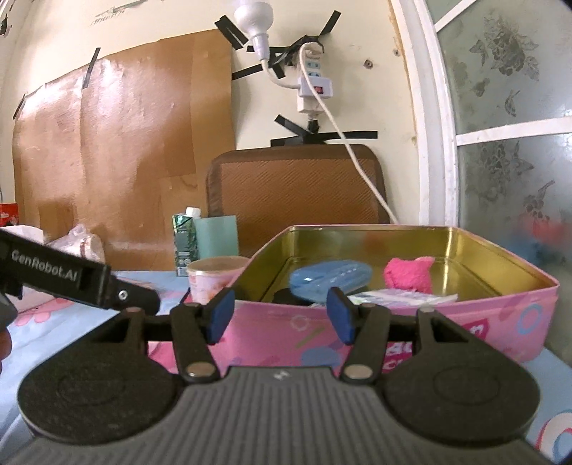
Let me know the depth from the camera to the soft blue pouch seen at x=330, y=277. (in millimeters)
276 mm
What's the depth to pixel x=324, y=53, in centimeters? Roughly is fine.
50 cm
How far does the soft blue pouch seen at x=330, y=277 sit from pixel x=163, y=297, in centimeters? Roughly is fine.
25 cm
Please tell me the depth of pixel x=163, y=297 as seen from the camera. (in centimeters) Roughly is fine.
36 cm
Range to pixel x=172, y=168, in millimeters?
533 mm
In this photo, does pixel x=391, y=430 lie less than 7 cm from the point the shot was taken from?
yes
